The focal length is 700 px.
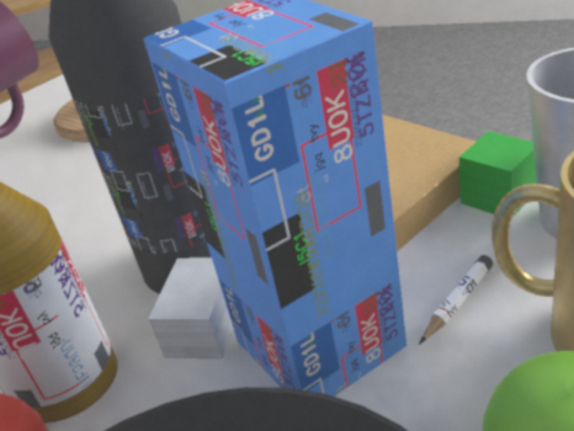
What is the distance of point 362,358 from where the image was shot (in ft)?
1.300

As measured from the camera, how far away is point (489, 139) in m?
0.511

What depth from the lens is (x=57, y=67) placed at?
6.035 feet

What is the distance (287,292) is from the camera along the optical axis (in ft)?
1.115

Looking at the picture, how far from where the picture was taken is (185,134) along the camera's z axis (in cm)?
34.3

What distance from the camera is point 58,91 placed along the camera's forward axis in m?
0.838

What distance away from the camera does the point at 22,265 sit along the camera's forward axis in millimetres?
365

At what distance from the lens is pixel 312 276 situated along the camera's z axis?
1.131ft
